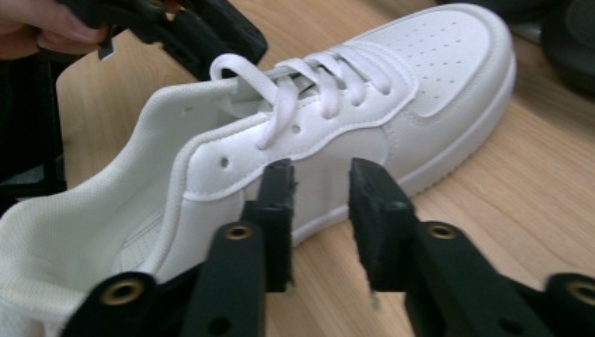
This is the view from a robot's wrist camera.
the point at 345,253 depth - 176mm
closest to lens, the point at 302,18 or the point at 576,82 - the point at 576,82
closer to camera (the point at 159,127 vs the point at 150,188) - the point at 159,127
the point at 185,111 vs the point at 542,164 nearer - the point at 185,111
range the point at 185,111 to the point at 345,253 - 116mm
